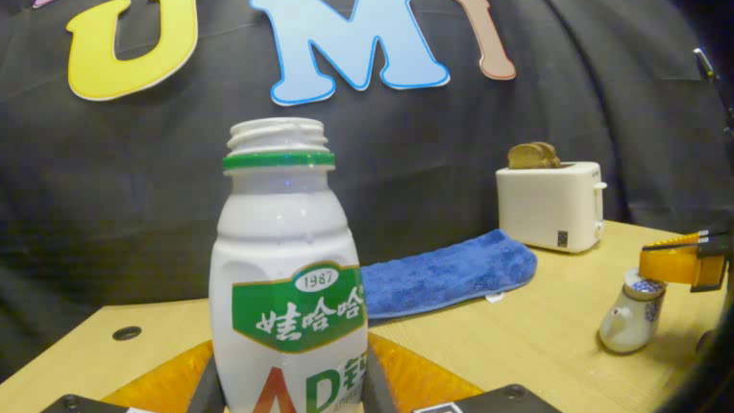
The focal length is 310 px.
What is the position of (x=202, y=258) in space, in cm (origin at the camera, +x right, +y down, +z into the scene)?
(-28.5, 10.8, 47.7)

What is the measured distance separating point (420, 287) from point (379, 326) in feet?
0.266

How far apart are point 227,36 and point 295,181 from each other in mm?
524

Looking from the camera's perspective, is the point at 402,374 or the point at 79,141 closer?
the point at 402,374

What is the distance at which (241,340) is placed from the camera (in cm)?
8.0

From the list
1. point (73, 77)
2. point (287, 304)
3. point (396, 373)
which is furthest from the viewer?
point (73, 77)

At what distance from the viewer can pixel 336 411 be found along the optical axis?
0.093m

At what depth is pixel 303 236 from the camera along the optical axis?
0.085m

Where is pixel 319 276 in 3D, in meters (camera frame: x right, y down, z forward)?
(-0.013, 0.023, 0.085)

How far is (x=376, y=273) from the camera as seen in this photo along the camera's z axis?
1.611 feet

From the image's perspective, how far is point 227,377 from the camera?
0.279ft

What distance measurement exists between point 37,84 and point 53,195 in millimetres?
293

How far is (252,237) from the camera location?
8.2 cm

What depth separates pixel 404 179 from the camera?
1.861 ft

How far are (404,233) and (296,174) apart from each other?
1.674ft

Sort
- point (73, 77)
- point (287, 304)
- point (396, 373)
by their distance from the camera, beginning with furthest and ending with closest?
point (73, 77) > point (396, 373) > point (287, 304)

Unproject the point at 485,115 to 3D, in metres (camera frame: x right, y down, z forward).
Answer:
(0.269, -0.215, 0.612)

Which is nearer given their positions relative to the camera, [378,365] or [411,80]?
[378,365]

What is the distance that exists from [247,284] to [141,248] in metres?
0.513

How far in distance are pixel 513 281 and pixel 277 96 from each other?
1.619 feet

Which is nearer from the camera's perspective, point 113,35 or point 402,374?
point 402,374

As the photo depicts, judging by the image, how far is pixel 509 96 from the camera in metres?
0.631

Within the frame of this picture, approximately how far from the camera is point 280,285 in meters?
0.079
